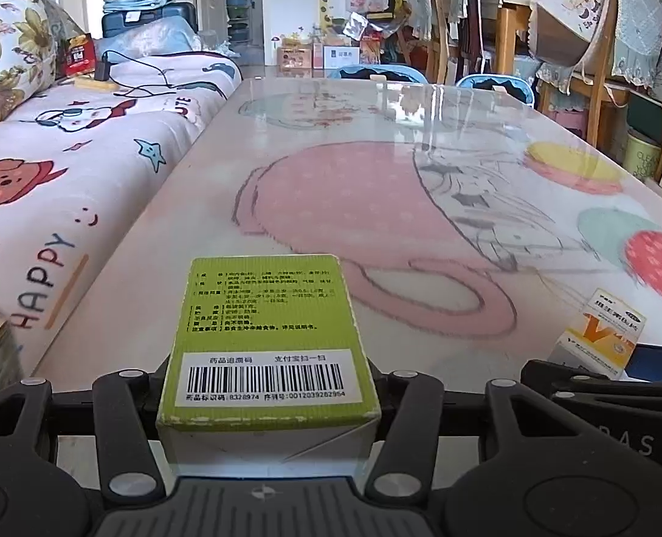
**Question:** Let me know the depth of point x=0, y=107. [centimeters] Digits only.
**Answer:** 80.1

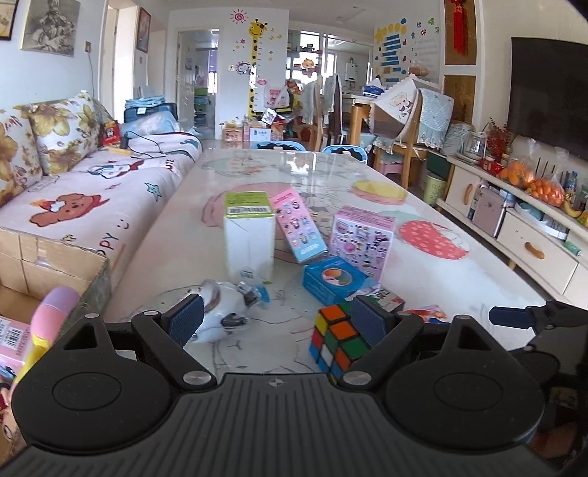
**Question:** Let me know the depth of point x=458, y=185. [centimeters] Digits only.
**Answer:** 137.4

